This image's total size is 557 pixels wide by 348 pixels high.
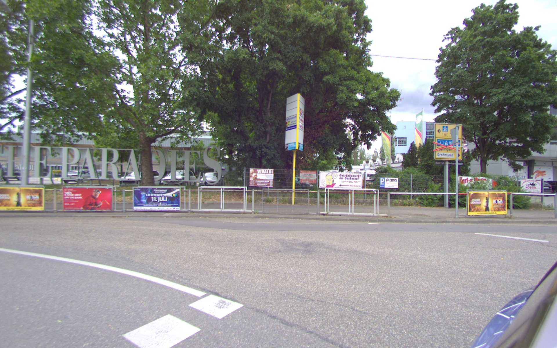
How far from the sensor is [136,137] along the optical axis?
17.2 metres

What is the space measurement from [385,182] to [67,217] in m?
14.0

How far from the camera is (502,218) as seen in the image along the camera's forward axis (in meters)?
10.4

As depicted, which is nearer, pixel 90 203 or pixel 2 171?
pixel 90 203

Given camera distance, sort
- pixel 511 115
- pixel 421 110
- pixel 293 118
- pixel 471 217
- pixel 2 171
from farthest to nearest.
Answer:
pixel 421 110 → pixel 2 171 → pixel 511 115 → pixel 293 118 → pixel 471 217

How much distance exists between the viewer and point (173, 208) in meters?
11.5

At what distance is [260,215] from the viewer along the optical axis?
11.0 m

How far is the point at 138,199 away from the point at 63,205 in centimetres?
281

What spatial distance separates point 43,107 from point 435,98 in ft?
87.2

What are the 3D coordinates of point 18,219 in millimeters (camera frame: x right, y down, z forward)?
(-8668, 1608, 9738)

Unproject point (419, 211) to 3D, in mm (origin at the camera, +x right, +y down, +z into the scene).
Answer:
(6112, 1670, 12137)

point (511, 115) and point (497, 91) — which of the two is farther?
point (511, 115)

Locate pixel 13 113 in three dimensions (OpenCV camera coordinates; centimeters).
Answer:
(-1807, -381, 1990)

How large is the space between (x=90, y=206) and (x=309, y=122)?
11544mm

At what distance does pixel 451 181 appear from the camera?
15133mm

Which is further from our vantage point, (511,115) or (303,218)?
(511,115)

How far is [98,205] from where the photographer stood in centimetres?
1134

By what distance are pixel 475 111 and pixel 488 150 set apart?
395 cm

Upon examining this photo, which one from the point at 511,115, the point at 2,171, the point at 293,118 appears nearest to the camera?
the point at 293,118

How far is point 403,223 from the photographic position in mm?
9451

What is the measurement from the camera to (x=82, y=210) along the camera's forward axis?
11.3 metres

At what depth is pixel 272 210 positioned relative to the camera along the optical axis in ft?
39.8

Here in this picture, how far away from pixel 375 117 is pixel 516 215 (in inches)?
272
